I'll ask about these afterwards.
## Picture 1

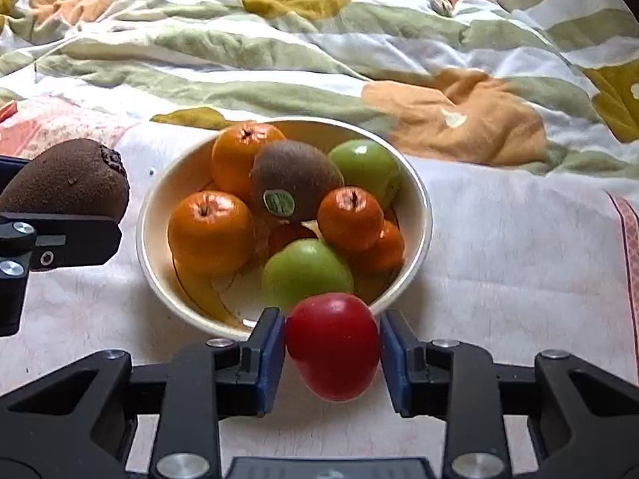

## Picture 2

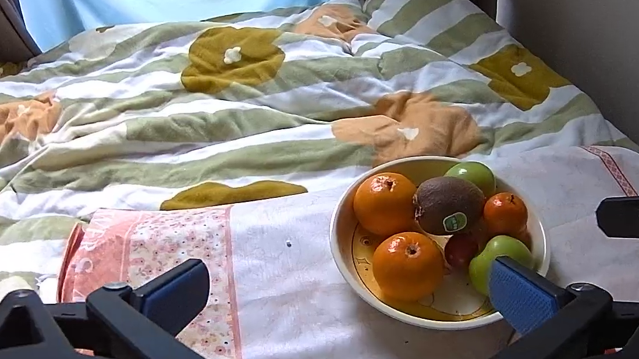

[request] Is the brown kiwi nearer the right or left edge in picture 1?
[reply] Left
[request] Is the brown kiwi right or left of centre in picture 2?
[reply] Right
